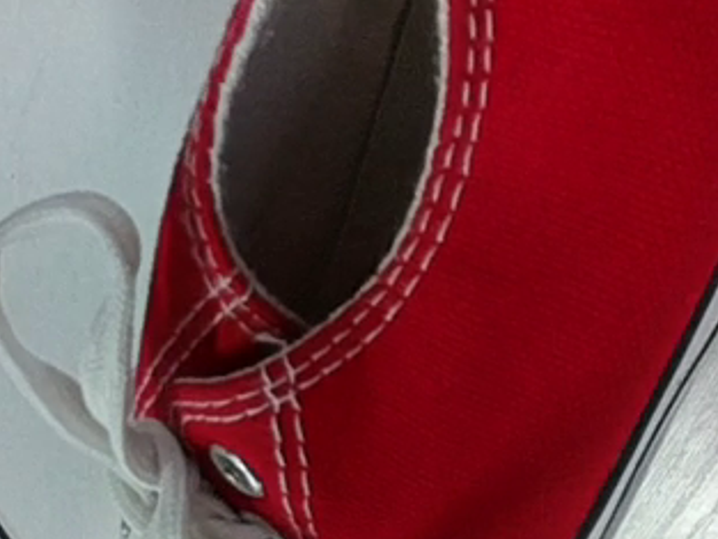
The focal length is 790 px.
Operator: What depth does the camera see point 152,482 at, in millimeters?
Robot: 107 millimeters
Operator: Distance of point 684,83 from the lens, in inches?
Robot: 2.8 inches
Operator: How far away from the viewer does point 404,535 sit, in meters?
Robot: 0.099 meters
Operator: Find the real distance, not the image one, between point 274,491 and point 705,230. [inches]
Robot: 2.4 inches
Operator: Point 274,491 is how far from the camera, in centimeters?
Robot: 10.0 centimeters
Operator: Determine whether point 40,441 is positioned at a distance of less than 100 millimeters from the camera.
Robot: nope
